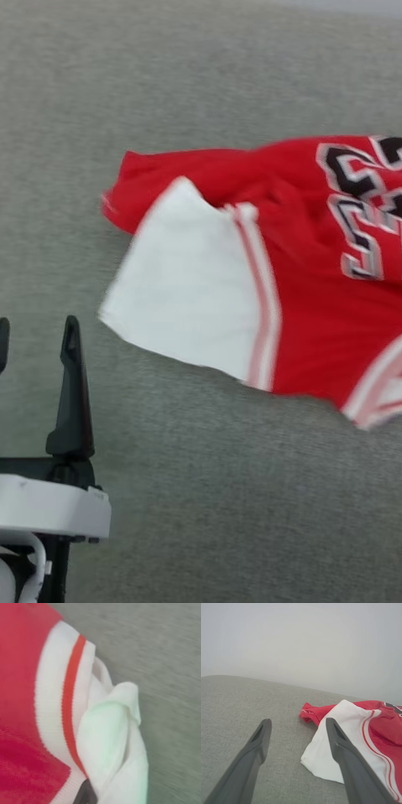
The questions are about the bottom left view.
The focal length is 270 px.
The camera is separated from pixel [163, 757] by 13.3 cm.
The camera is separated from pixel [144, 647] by 17.0 cm.
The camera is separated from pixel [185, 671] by 15.9 cm.
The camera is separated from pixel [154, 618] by 18.4 cm.
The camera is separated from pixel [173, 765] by 13.0 cm.
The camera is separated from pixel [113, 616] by 18.6 cm.
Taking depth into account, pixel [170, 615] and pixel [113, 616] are 3.6 cm apart.
